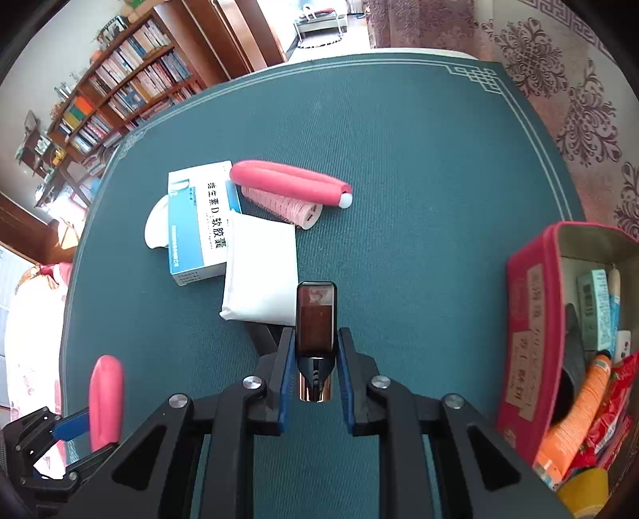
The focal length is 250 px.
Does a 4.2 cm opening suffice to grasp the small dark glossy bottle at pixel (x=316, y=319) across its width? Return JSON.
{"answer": true}
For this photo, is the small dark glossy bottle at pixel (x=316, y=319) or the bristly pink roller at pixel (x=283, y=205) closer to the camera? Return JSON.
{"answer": "small dark glossy bottle"}
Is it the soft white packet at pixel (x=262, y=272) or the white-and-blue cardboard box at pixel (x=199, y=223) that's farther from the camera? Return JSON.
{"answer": "white-and-blue cardboard box"}
